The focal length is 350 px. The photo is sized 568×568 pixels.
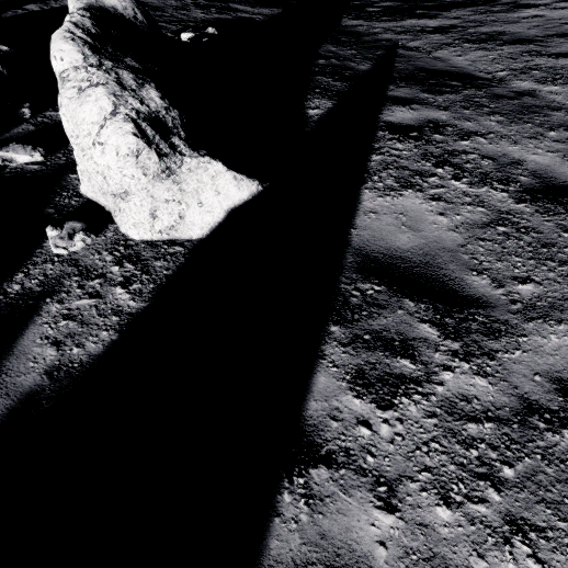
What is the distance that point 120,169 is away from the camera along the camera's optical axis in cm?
340

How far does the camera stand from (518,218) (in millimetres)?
4123

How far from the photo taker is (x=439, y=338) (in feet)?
10.3

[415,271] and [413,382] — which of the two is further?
[415,271]

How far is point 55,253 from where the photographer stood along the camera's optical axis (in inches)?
142

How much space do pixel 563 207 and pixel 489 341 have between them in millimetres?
2351

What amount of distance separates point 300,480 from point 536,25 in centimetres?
1122

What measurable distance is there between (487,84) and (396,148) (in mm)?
3281

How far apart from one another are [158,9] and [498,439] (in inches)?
542

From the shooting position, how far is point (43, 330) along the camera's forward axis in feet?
10.0

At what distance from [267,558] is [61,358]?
7.15 feet

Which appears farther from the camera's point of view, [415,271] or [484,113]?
[484,113]

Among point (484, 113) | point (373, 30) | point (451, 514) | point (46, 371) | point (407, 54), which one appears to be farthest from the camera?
point (373, 30)

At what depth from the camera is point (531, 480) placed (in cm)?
245

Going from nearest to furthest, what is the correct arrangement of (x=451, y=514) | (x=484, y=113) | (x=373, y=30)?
(x=451, y=514)
(x=484, y=113)
(x=373, y=30)

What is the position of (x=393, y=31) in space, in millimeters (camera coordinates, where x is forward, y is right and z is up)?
(9241, 2883, 6735)

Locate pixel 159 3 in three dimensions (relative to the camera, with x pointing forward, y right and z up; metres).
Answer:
(11.03, -4.07, 9.15)

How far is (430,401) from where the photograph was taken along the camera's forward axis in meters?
2.79

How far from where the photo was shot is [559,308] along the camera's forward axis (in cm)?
330

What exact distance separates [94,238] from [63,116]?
4.06 ft

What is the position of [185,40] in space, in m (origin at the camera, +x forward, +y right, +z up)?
(8.48, -2.46, 6.09)

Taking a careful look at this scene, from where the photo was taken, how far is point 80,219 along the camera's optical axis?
3867mm

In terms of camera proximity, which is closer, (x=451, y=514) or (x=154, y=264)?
(x=451, y=514)
